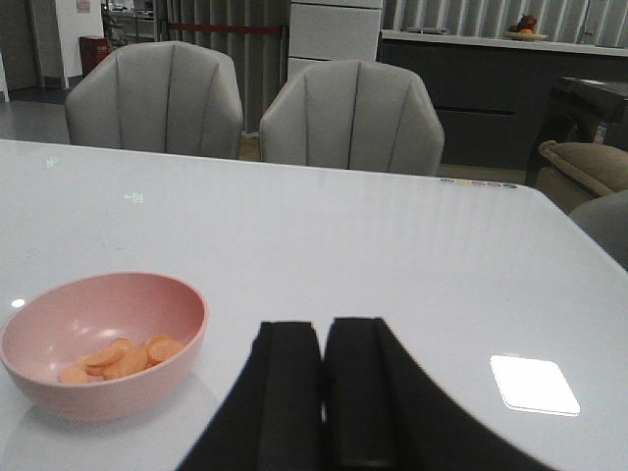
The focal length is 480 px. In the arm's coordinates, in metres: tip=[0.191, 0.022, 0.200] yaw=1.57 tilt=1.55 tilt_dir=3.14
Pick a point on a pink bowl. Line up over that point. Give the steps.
Pink bowl: pixel (75, 319)
Going straight down, the gripper lands at: (323, 357)
Gap right in the picture ≈ -0.183 m
Gap up in the picture ≈ 0.223 m
Picture right, in the arm's axes = (cos(yaw), sin(yaw)) = (cos(1.57), sin(1.57)) = (0.001, 1.000)
Picture up, in the arm's axes = (-sin(yaw), cos(yaw)) = (-1.000, 0.001)
Move = gap right × picture right + gap up × picture up = -0.183 × (0.001, 1.000) + 0.223 × (-1.000, 0.001) = (-0.223, -0.183) m
New position = tip + move = (0.191, 0.022) + (-0.223, -0.183) = (-0.032, -0.161) m
Length of the move = √((-0.223)² + (-0.183)²) = 0.288 m
Already lined up (within 0.02 m)? 0.288 ≥ 0.02, so no
